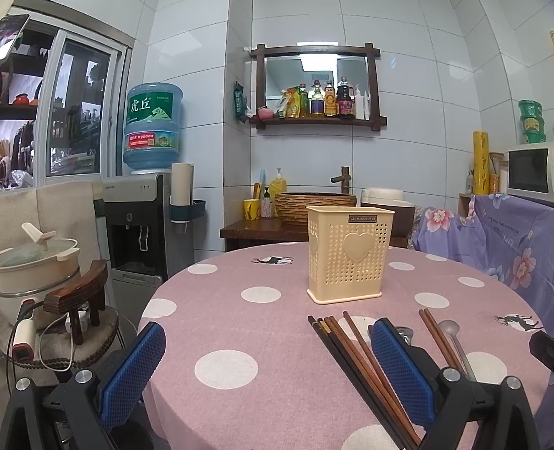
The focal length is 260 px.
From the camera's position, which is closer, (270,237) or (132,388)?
(132,388)

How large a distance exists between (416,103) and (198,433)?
168.4 cm

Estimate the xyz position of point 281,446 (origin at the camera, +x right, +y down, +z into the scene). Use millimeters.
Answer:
(6, 174, 146)

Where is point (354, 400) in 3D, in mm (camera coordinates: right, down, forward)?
(77, 166, 195)

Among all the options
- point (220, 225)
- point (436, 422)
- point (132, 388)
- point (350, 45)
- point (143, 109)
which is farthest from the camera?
point (350, 45)

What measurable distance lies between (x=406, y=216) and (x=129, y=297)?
4.047 ft

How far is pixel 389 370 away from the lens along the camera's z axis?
0.083 m

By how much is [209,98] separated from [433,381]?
1258 mm

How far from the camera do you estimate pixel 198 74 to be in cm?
106.2

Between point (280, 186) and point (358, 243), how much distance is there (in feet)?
3.478

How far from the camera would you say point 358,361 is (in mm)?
252

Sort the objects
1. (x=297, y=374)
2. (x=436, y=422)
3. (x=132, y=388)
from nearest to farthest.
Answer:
(x=436, y=422) → (x=132, y=388) → (x=297, y=374)

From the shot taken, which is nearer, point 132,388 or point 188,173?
point 132,388

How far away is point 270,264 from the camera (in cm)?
61.6

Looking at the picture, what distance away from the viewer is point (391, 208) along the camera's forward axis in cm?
91.2

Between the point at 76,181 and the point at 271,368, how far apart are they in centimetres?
105.8

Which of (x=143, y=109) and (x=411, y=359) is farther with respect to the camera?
(x=143, y=109)

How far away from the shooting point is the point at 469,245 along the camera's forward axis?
0.855 metres

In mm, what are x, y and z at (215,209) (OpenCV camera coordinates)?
(-282, -72, 1157)

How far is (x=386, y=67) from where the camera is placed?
1240mm

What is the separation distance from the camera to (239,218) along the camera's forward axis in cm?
133.8

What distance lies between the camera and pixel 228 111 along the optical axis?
3.678 ft

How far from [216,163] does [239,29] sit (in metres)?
0.864
